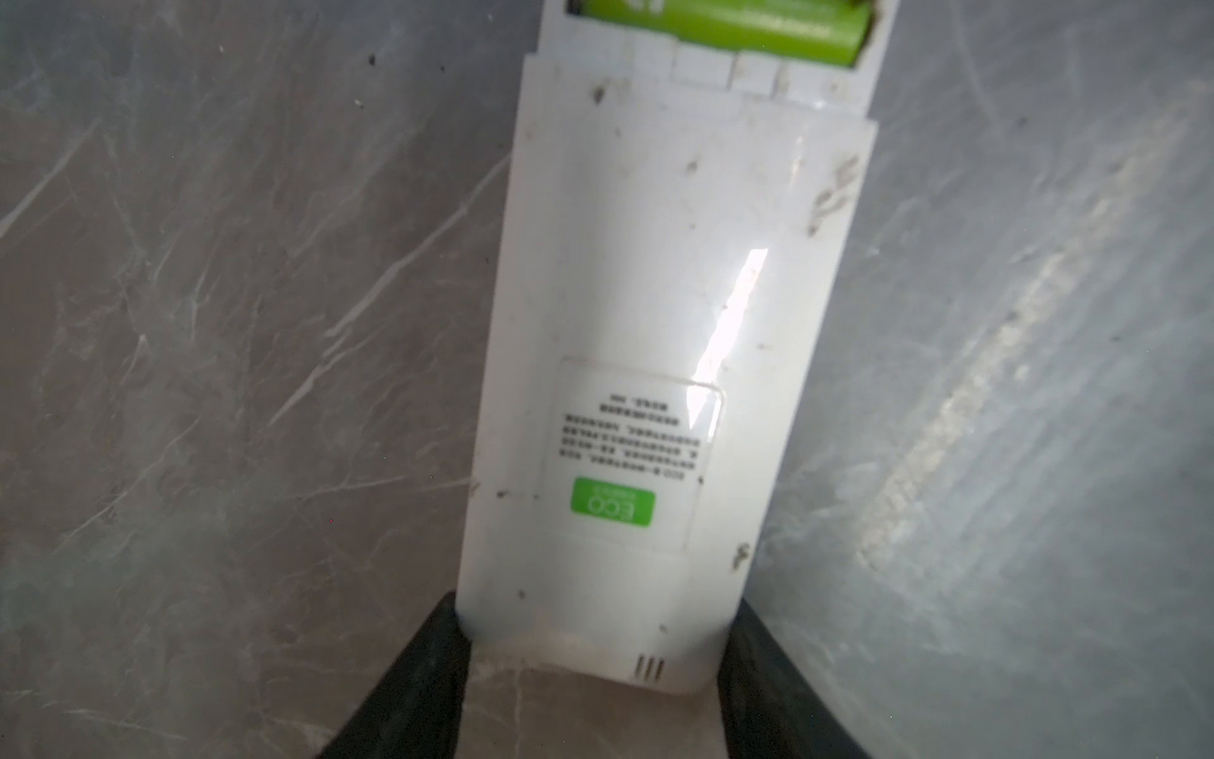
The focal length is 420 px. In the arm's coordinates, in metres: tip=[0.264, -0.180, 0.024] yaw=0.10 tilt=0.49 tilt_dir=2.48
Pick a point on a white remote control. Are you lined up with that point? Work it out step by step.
White remote control: pixel (643, 296)
Spot straight below the gripper: (588, 618)
Offset right in the image ≈ 0.015 m
Offset up in the image ≈ 0.065 m
Image right, in the arm's axes = (cos(yaw), sin(yaw)) = (cos(0.10), sin(0.10)) = (0.995, 0.100)
Image up, in the arm's axes = (-sin(yaw), cos(yaw)) = (-0.100, 0.995)
Move = offset right × image right + offset up × image up = 0.015 × (0.995, 0.100) + 0.065 × (-0.100, 0.995) = (0.008, 0.066) m
New position = tip + move = (0.264, -0.180) + (0.008, 0.066) = (0.272, -0.114) m
Length of the move = √(0.008² + 0.066²) = 0.066 m
Lined up (within 0.02 m)? 0.066 ≥ 0.02, so no
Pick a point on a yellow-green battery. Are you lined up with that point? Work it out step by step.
Yellow-green battery: pixel (716, 26)
Spot straight below the gripper: (588, 618)
Offset right in the image ≈ 0.024 m
Offset up in the image ≈ 0.102 m
Image right, in the arm's axes = (cos(yaw), sin(yaw)) = (cos(0.10), sin(0.10)) = (0.995, 0.100)
Image up, in the arm's axes = (-sin(yaw), cos(yaw)) = (-0.100, 0.995)
Move = offset right × image right + offset up × image up = 0.024 × (0.995, 0.100) + 0.102 × (-0.100, 0.995) = (0.014, 0.104) m
New position = tip + move = (0.264, -0.180) + (0.014, 0.104) = (0.278, -0.076) m
Length of the move = √(0.014² + 0.104²) = 0.105 m
Lined up (within 0.02 m)? 0.105 ≥ 0.02, so no
